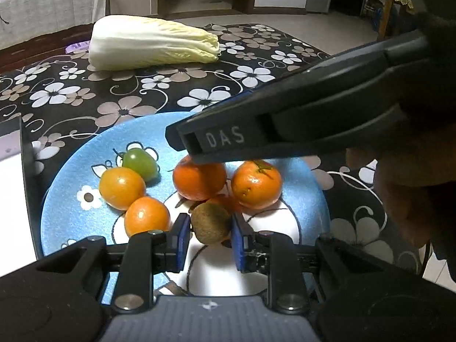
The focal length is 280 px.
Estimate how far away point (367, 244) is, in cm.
19.5
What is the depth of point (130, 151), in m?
0.219
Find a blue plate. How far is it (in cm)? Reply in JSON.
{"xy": [64, 204], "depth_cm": 18.1}
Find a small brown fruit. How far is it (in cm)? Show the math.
Pixel: (210, 222)
Opposite edges: (207, 201), (216, 244)
Span in the image = sqrt((216 - 207)^2 + (244 - 201)^2) = 44 px
Actual span: about 2.5 cm
Distance from the camera = focal length * actual span / span in the image = 280 * 2.5 / 44 = 15.9 cm
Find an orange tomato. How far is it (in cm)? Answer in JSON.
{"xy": [147, 216], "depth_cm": 17.1}
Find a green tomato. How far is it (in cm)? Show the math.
Pixel: (140, 164)
Opposite edges: (125, 152), (157, 175)
Span in the image = sqrt((157 - 125)^2 + (175 - 152)^2) = 39 px
Actual span: about 3.2 cm
Distance from the camera = focal length * actual span / span in the image = 280 * 3.2 / 39 = 23.0 cm
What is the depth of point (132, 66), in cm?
38.4
